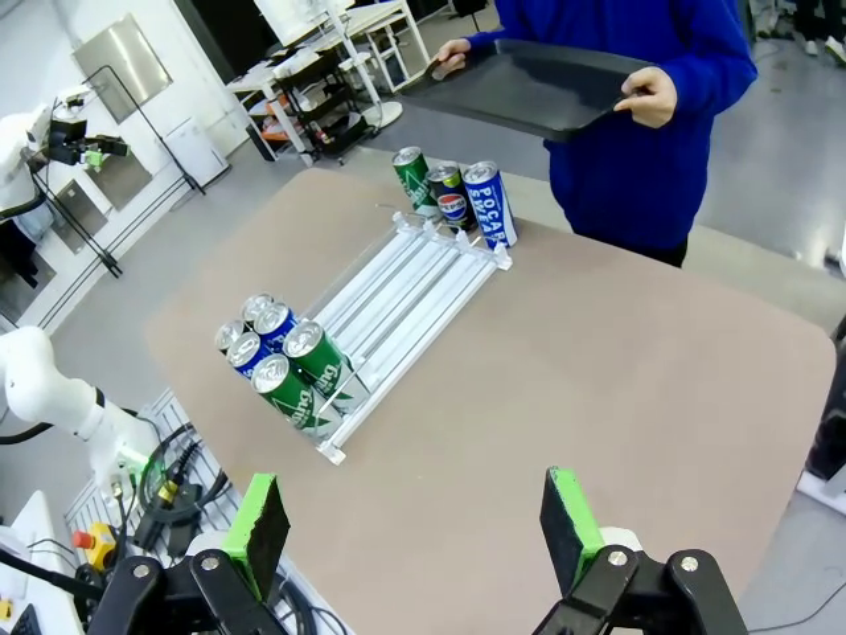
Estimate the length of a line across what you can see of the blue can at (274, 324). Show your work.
Actual size ≈ 5.5 cm
Edge pixels: (264, 344), (285, 305)
Size in pixels = sqrt((285 - 264)^2 + (344 - 305)^2) = 44 px
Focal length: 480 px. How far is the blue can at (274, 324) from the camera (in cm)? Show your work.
Depth = focal length * actual size / size in pixels = 480 * 5.5 / 44 = 60.0 cm
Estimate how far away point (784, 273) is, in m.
1.436
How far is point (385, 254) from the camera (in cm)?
80.0
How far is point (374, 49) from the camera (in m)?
3.169
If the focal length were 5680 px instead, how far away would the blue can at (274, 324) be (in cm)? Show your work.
Depth = focal length * actual size / size in pixels = 5680 * 5.5 / 44 = 710.0 cm
